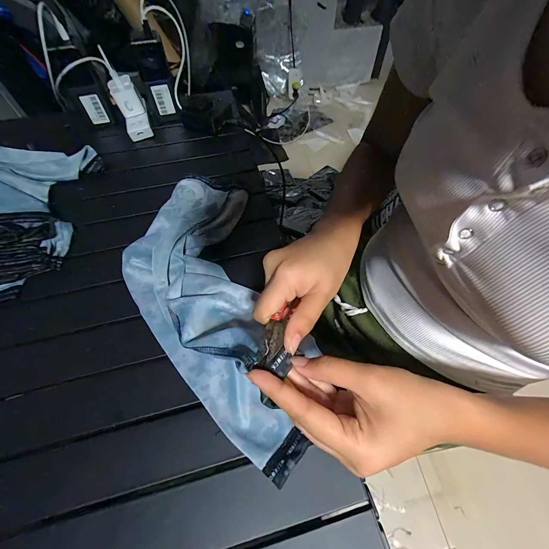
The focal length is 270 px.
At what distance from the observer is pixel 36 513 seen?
0.231 m

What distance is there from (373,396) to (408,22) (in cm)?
30.7

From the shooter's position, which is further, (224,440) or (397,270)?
(397,270)

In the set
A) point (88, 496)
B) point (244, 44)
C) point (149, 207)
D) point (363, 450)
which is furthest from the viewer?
point (244, 44)

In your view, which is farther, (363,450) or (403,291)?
(403,291)

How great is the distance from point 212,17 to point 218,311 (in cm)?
118.8

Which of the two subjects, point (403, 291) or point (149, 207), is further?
point (149, 207)

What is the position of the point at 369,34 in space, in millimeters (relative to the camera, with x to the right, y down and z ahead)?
(474, -1196, 1328)

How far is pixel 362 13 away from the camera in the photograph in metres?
1.253

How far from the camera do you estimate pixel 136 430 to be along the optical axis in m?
0.261

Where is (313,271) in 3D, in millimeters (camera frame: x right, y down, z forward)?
(31, -3, 213)

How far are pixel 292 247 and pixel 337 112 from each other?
1.374 metres

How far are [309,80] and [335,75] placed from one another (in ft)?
0.555

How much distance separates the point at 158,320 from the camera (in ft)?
1.036

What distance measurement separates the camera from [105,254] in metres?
0.384

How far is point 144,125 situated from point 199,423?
1.689 feet

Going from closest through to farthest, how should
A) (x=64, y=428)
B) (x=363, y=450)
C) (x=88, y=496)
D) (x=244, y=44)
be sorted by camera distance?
(x=363, y=450) < (x=88, y=496) < (x=64, y=428) < (x=244, y=44)

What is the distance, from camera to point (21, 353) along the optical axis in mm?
306

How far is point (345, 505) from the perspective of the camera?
0.238 m

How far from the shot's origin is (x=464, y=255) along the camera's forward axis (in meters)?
0.202

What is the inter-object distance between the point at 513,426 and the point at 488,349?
99 mm

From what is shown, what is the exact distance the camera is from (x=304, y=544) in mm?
222

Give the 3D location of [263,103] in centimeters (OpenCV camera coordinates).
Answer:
(-5.9, -88.4, 138.4)
